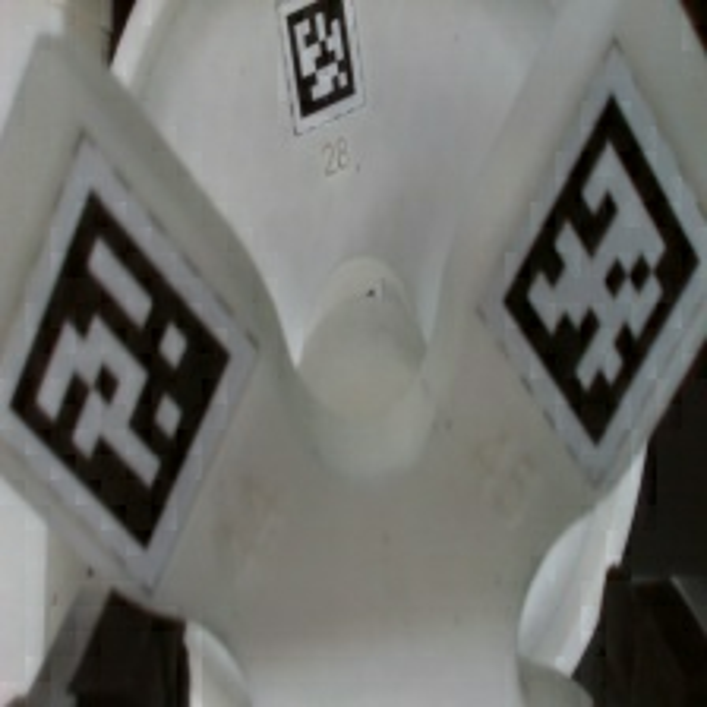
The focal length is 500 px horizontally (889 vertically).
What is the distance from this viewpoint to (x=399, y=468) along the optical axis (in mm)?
68

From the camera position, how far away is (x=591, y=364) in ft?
0.22

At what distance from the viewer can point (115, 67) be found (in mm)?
168

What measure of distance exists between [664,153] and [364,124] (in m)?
0.13

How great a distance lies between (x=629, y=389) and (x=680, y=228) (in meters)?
0.01

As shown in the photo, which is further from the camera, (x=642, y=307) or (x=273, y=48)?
(x=273, y=48)

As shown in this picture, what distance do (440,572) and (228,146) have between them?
138mm

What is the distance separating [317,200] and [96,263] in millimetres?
125

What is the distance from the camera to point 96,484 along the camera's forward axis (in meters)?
0.07

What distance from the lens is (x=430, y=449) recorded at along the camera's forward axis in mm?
68

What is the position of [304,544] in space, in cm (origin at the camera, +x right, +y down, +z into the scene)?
(-0.7, 1.5, 6.9)

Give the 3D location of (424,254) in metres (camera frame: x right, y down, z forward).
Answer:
(0.025, -0.020, 0.185)

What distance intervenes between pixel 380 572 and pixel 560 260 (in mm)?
34

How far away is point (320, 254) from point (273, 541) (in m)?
0.12

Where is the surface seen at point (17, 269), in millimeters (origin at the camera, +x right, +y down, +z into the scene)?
(-42, -5, 61)

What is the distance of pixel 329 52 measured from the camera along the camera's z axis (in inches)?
6.99

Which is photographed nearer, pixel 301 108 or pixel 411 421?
pixel 411 421

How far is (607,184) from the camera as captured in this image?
2.51 inches

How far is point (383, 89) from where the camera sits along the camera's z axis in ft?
0.59

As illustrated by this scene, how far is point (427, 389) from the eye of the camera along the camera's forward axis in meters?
0.07
